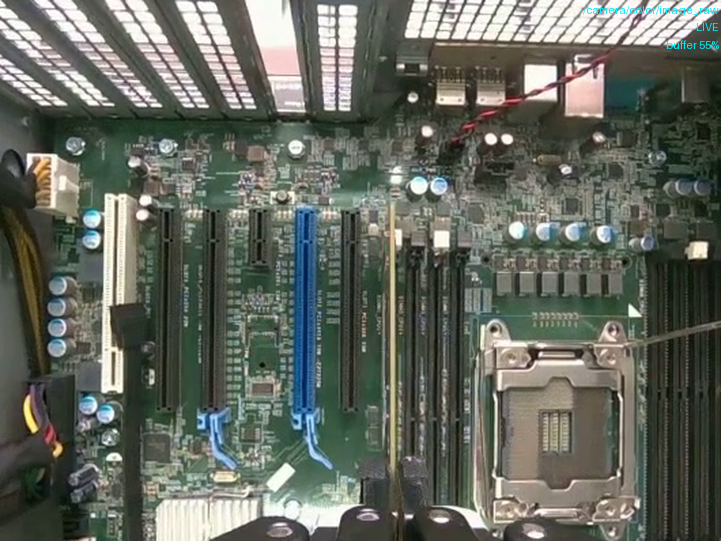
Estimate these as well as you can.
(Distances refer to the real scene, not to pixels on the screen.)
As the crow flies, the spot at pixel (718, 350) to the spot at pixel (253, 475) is 0.223 m.
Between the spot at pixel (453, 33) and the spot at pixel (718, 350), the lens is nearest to the spot at pixel (453, 33).
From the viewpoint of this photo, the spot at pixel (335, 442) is 0.240 m away.
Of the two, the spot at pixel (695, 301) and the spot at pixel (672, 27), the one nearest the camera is the spot at pixel (672, 27).
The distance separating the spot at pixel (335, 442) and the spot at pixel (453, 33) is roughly 0.180 m.
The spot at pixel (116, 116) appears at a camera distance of 0.245 m.
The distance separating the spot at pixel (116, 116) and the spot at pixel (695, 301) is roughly 0.280 m.
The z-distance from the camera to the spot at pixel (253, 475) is 0.238 m.
